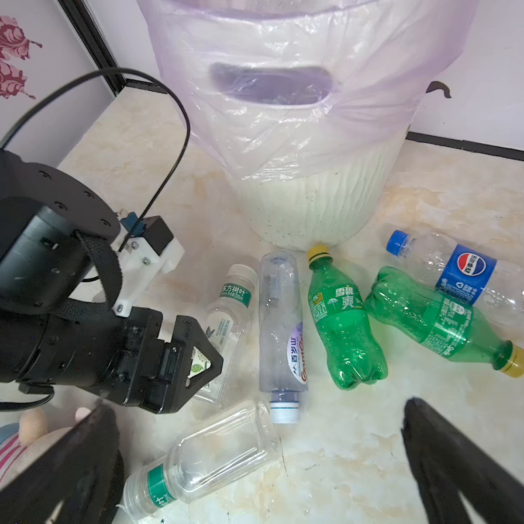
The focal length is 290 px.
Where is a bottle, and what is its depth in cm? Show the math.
Position in the image: (356, 363)
Edge pixels: (312, 248), (363, 382)
Apparent span = √((363 − 312)² + (382 − 248)²) = 143 px
Real span ≈ 16.0 cm
Depth = focal length × real span ÷ apparent span = 290 × 16.0 ÷ 143 = 32.4 cm
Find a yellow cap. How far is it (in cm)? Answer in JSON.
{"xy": [514, 368], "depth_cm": 29.7}
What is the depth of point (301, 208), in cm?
33.1
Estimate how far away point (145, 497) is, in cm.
29.8
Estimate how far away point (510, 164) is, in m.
0.45
